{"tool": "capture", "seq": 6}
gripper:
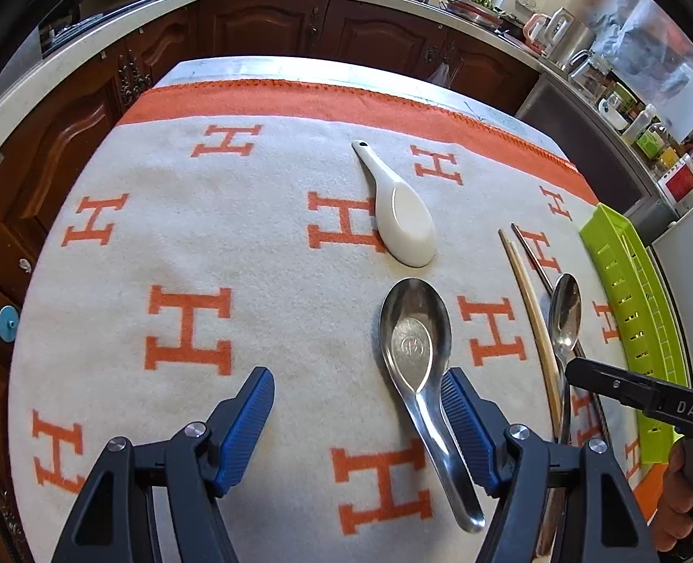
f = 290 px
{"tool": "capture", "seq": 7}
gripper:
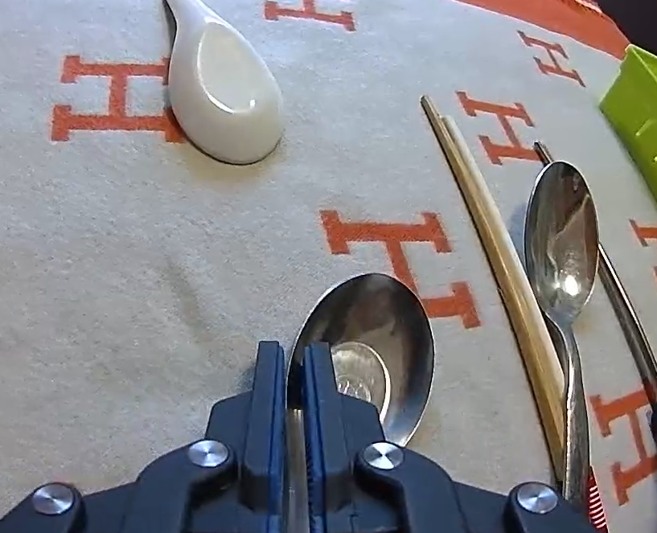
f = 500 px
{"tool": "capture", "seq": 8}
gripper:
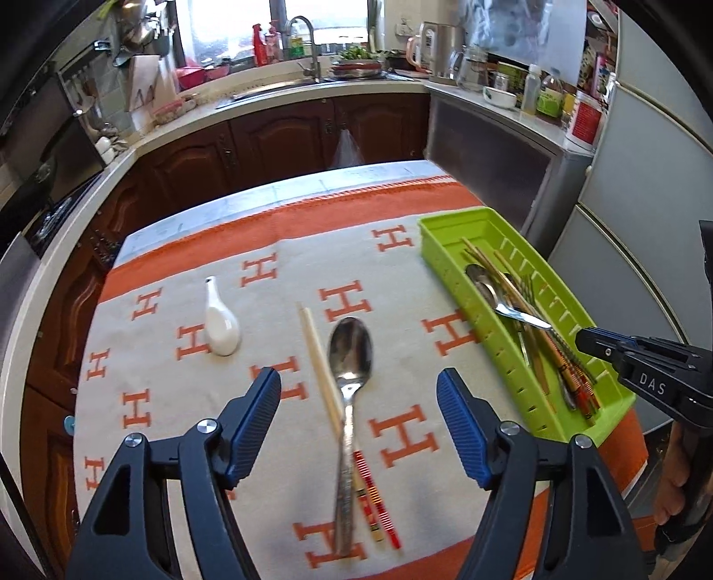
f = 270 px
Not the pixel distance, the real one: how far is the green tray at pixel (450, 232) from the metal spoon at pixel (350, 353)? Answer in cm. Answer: around 20.3 centimeters
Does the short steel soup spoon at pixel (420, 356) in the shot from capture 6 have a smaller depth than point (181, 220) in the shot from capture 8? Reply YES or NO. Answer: YES
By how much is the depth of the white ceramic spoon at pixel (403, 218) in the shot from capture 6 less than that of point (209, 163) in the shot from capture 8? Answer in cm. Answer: 59.5 centimeters
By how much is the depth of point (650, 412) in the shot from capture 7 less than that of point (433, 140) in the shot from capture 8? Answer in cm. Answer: 73.0 centimeters
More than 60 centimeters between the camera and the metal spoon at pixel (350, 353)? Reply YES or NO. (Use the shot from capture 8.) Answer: NO
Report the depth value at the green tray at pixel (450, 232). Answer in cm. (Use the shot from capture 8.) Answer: around 32.5 centimeters
